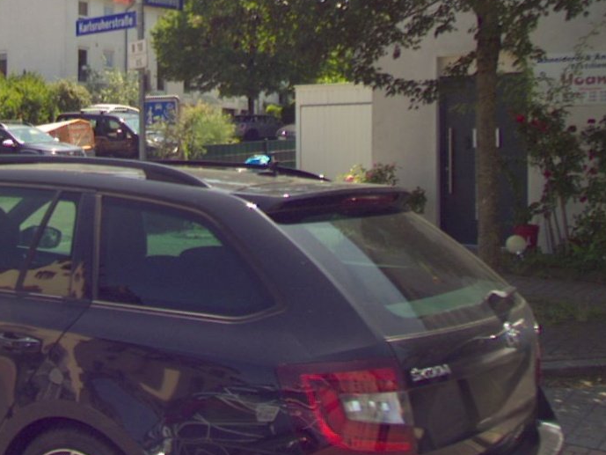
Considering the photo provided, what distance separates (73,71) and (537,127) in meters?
42.0

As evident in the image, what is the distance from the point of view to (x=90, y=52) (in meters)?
49.6

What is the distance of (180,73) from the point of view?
4777 centimetres

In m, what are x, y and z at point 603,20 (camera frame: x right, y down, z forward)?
(3.26, -2.29, 10.79)

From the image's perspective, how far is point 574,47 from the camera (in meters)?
10.9

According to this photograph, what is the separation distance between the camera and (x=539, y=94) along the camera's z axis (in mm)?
10764

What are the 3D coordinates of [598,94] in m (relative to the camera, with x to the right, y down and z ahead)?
(3.18, -1.49, 10.85)

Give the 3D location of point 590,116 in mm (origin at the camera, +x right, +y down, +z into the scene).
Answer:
(3118, -1252, 10915)

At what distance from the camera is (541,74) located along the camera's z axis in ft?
36.4

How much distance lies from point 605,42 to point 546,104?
2.93 ft

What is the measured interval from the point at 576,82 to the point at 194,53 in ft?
119

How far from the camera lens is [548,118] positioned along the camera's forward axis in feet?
33.6

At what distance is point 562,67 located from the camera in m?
11.0

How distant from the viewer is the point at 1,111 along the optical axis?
80.9ft

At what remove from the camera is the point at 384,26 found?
814 centimetres

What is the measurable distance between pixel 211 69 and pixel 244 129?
3.52 meters

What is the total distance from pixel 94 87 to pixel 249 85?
35.5 feet
